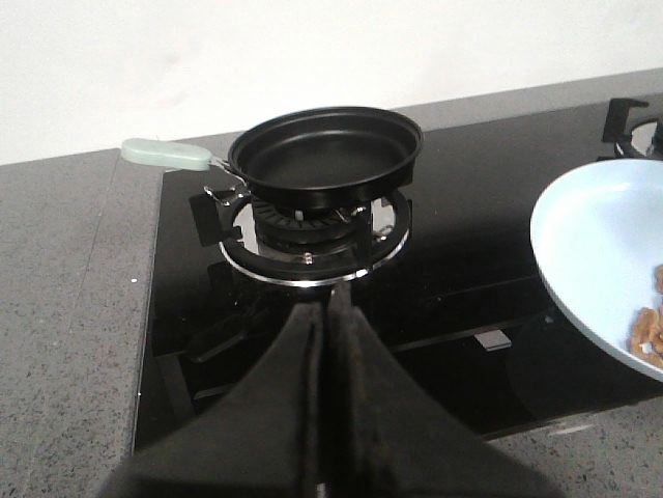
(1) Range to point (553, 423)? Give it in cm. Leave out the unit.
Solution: 29.7
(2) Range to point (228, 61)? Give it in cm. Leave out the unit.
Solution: 64.1
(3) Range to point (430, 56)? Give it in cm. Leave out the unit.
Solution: 69.8
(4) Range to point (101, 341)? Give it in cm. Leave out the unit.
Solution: 37.8
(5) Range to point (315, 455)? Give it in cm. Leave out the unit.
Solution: 7.7
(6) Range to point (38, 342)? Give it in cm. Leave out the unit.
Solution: 38.1
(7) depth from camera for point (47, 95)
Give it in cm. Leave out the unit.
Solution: 61.4
